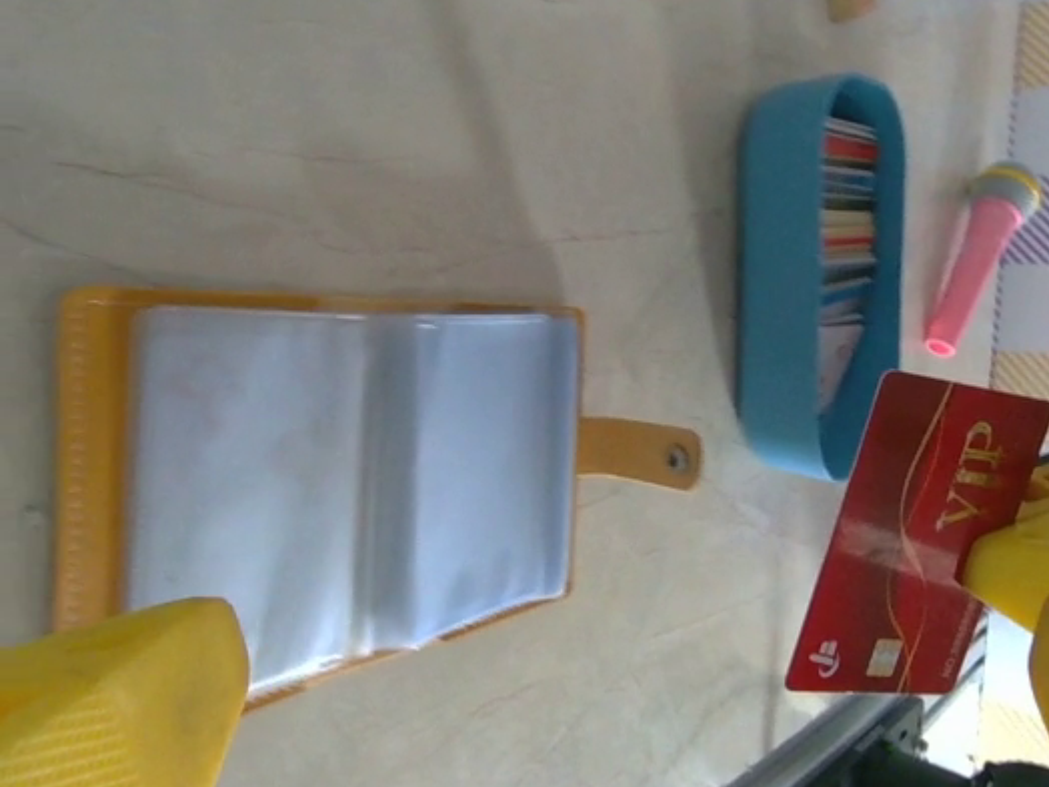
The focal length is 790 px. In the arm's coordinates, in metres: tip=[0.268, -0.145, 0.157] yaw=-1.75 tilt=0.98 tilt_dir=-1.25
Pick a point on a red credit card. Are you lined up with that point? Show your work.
Red credit card: at (949, 449)
Where the gripper would land if lowered straight down: (165, 489)
Gap right in the picture ≈ 0.127 m
Gap up in the picture ≈ 0.004 m
Picture right, in the arm's axes = (cos(yaw), sin(yaw)) = (cos(-1.75), sin(-1.75)) = (-0.178, -0.984)
Picture up, in the arm's axes = (-sin(yaw), cos(yaw)) = (0.984, -0.178)
Move = gap right · picture right + gap up · picture up = 0.127 · (-0.178, -0.984) + 0.004 · (0.984, -0.178) = (-0.019, -0.126) m
New position = tip + move = (0.268, -0.145) + (-0.019, -0.126) = (0.249, -0.271) m
Length of the move = √((-0.019)² + (-0.126)²) = 0.127 m
Lined up (within 0.02 m)? 0.127 ≥ 0.02, so no
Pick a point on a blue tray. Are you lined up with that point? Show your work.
Blue tray: at (781, 163)
Where the gripper would land if lowered straight down: (165, 489)
Gap right in the picture ≈ 0.240 m
Gap up in the picture ≈ 0.101 m
Picture right, in the arm's axes = (cos(yaw), sin(yaw)) = (cos(-1.75), sin(-1.75)) = (-0.178, -0.984)
Picture up, in the arm's axes = (-sin(yaw), cos(yaw)) = (0.984, -0.178)
Move = gap right · picture right + gap up · picture up = 0.240 · (-0.178, -0.984) + 0.101 · (0.984, -0.178) = (0.057, -0.254) m
New position = tip + move = (0.268, -0.145) + (0.057, -0.254) = (0.325, -0.399) m
Length of the move = √(0.057² + (-0.254)²) = 0.260 m
Lined up (within 0.02 m)? 0.260 ≥ 0.02, so no
